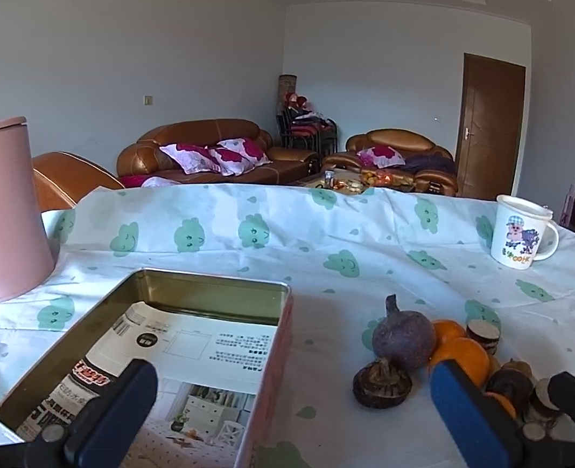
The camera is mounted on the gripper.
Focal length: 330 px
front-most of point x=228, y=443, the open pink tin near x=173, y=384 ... Point x=228, y=443.
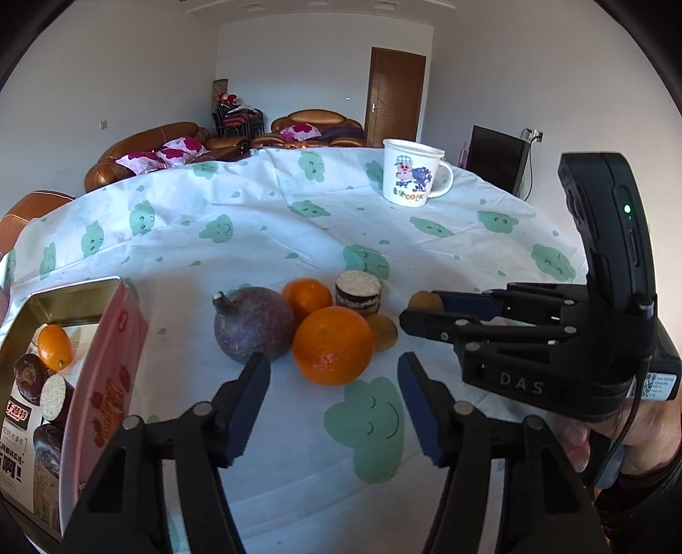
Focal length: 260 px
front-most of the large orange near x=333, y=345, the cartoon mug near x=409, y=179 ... The large orange.
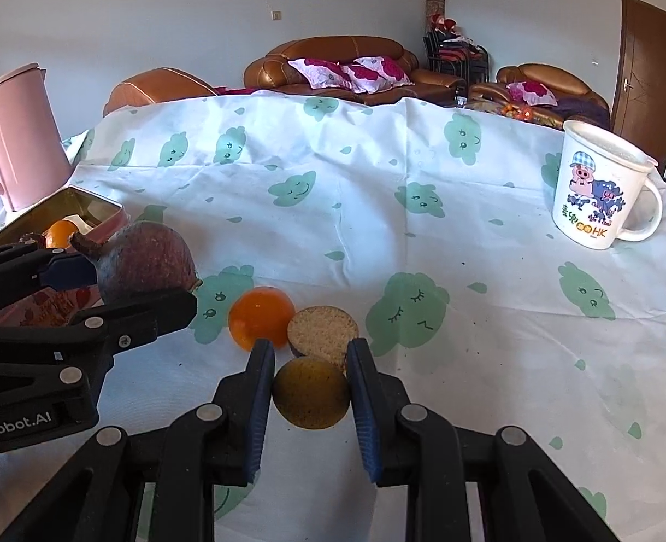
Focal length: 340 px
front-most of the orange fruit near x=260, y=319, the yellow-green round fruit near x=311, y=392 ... The yellow-green round fruit.
